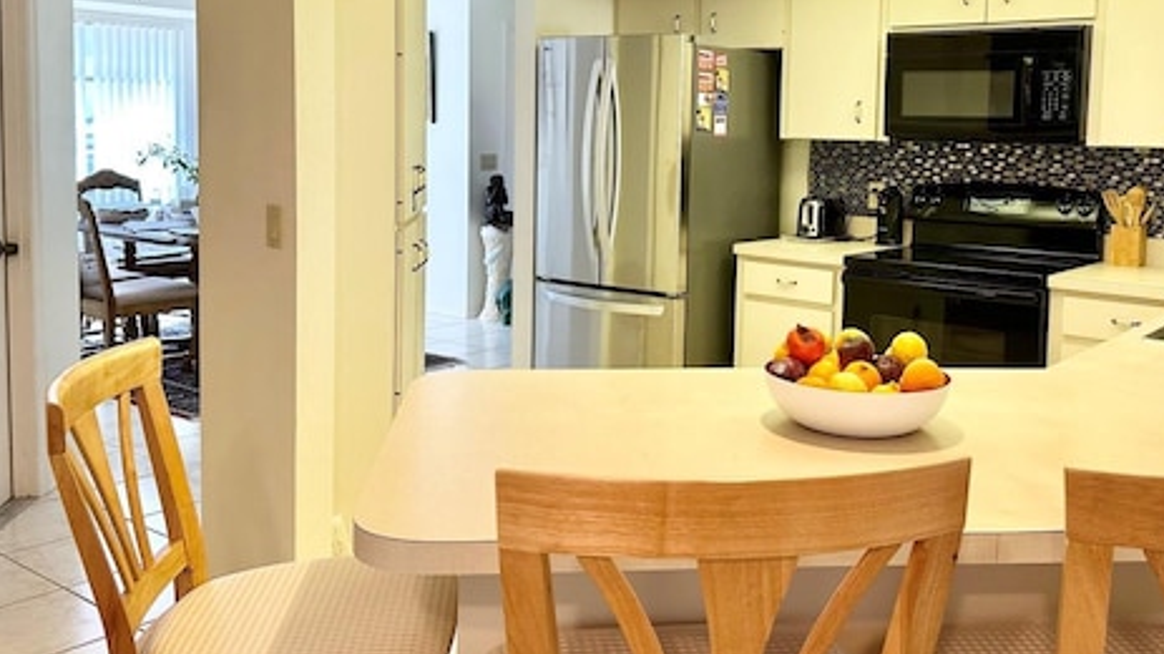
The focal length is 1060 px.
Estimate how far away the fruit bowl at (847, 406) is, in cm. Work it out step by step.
Endpoints: (766, 386), (947, 397)
Physical size ~ 27.1 cm
Size in pixels = sqrt((947 - 766)**2 + (397 - 386)**2) = 181 px
Depth = focal length * physical size / size in pixels = 1060 * 27.1 / 181 = 158.7 cm
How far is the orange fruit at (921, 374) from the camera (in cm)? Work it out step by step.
Endpoints: (899, 379), (950, 379)
Physical size ~ 7.7 cm
Size in pixels = 950 - 899 = 51 px
Depth = focal length * physical size / size in pixels = 1060 * 7.7 / 51 = 160.0 cm
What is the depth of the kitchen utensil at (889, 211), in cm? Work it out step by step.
Endpoints: (894, 185), (887, 244)
Physical size ~ 24.6 cm
Size in pixels = sqrt((894 - 887)**2 + (244 - 185)**2) = 59 px
Depth = focal length * physical size / size in pixels = 1060 * 24.6 / 59 = 442.0 cm
